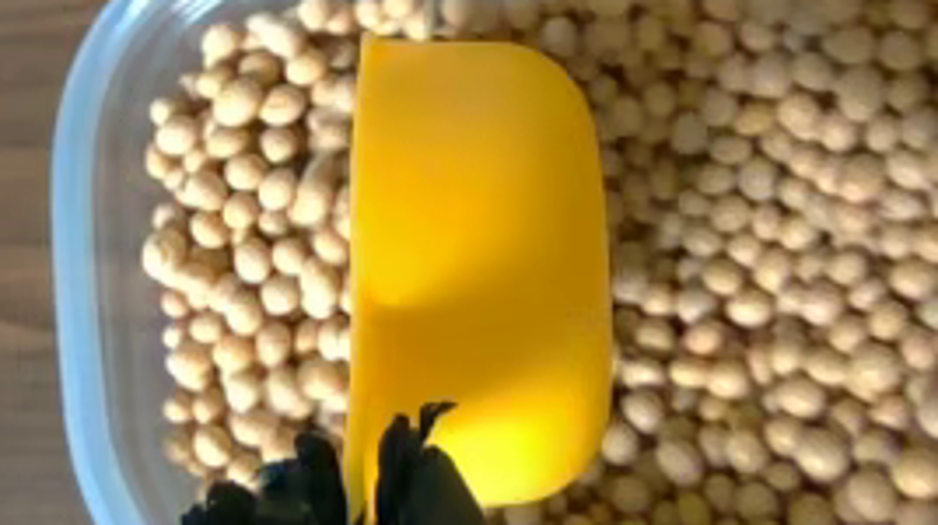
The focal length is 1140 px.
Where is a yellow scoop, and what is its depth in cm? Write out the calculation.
Position in the image: (477, 204)
Opposite edges: (356, 274), (608, 280)
Size in the image = sqrt((608 - 356)^2 + (280 - 274)^2) = 252 px
Real size ≈ 3.1 cm
Depth = focal length * real size / size in the image = 1140 * 3.1 / 252 = 14.0 cm
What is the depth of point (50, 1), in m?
0.28
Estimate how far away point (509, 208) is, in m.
0.13
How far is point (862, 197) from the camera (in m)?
0.16
